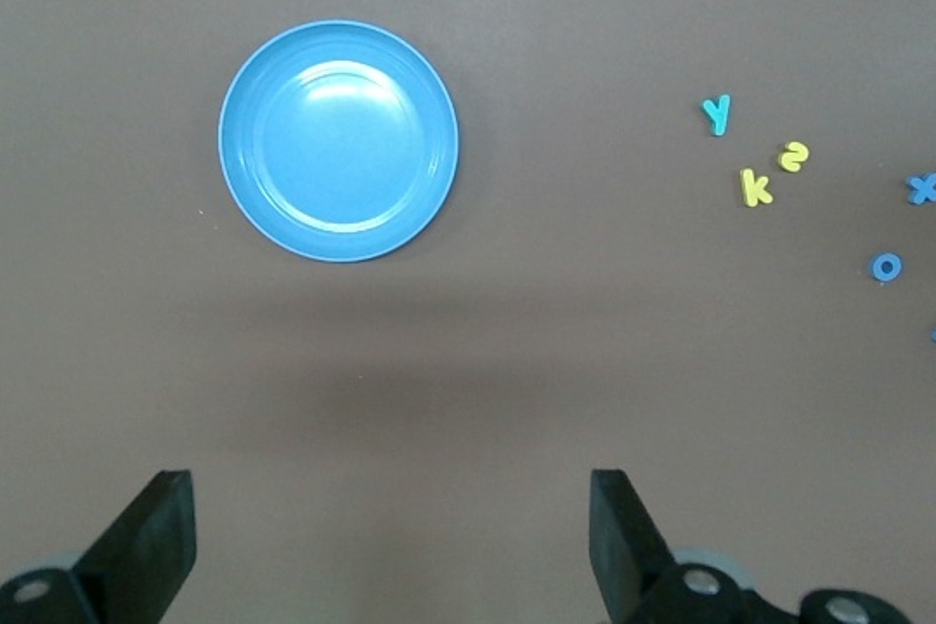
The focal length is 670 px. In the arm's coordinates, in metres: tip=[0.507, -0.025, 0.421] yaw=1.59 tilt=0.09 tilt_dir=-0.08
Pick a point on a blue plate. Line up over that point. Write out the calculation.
Blue plate: pixel (337, 120)
Going straight down, the gripper lands at: (428, 221)
Gap right in the picture ≈ -0.075 m
Gap up in the picture ≈ 0.084 m
Picture right, in the arm's axes = (cos(yaw), sin(yaw)) = (cos(1.59), sin(1.59)) = (-0.019, 1.000)
Picture up, in the arm's axes = (-sin(yaw), cos(yaw)) = (-1.000, -0.019)
Move = gap right × picture right + gap up × picture up = -0.075 × (-0.019, 1.000) + 0.084 × (-1.000, -0.019) = (-0.083, -0.077) m
Target = tip + move = (0.507, -0.025) + (-0.083, -0.077) = (0.424, -0.102) m
Distance to move = √((-0.083)² + (-0.077)²) = 0.113 m
Lined up before moving (within 0.02 m)? 0.113 ≥ 0.02, so no
